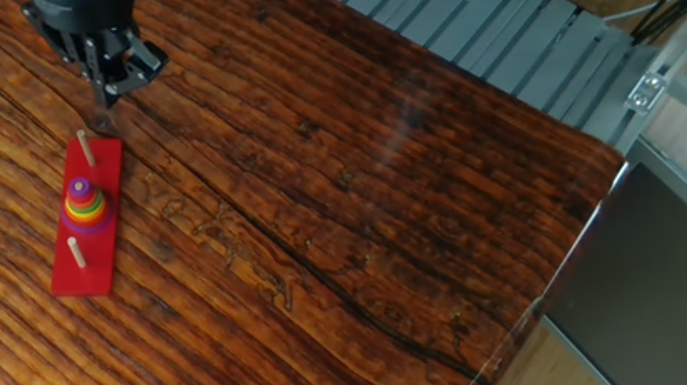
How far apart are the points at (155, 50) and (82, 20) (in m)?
0.066
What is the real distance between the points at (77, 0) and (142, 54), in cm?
7.1
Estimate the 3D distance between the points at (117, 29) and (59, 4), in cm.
4.9
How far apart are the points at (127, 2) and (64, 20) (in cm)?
4.5
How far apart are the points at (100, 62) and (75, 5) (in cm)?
8.0
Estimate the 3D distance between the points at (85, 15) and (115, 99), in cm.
13.0
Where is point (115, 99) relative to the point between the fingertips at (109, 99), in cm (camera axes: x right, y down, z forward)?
0.9, 0.1, -2.0
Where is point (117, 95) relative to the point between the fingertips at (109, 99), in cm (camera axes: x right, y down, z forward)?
1.0, -0.1, -2.0
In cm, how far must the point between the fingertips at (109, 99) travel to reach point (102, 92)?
2.9
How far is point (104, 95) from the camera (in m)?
0.632
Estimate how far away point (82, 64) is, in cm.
60.8
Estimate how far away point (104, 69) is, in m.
0.592
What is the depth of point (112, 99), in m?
0.637
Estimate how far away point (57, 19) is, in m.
0.520
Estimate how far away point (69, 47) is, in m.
0.588
